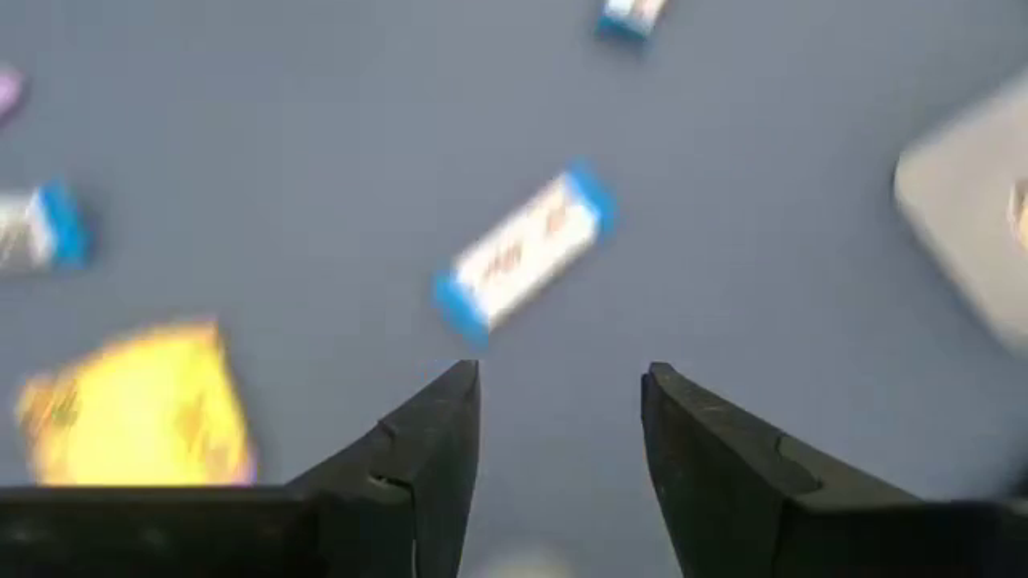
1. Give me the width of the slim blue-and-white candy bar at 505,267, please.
0.036 meters
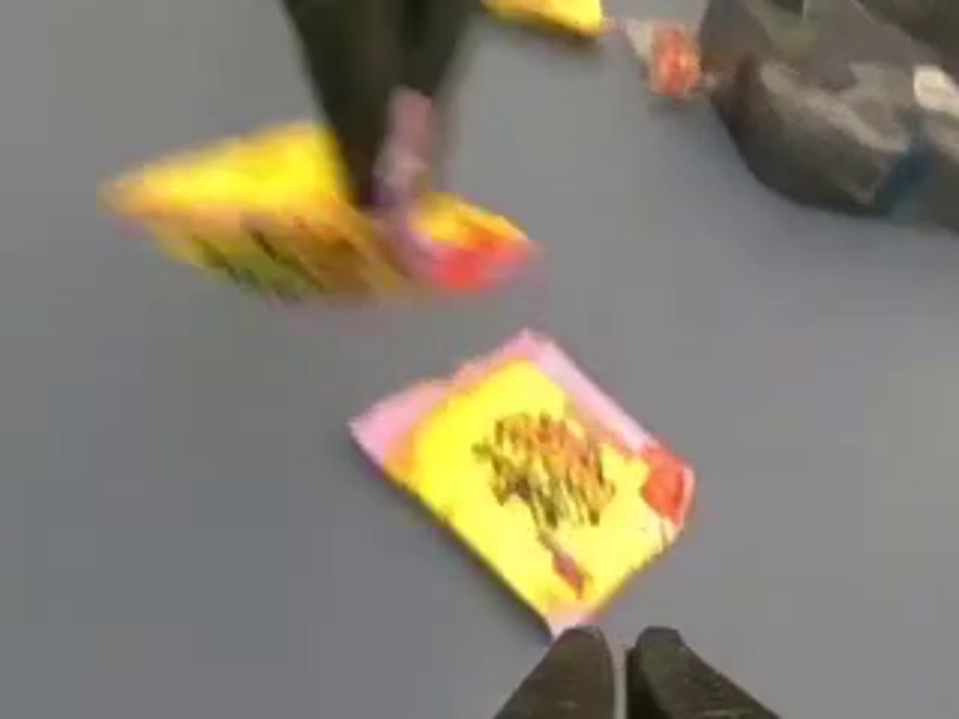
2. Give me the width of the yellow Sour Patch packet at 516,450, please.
0.077 meters
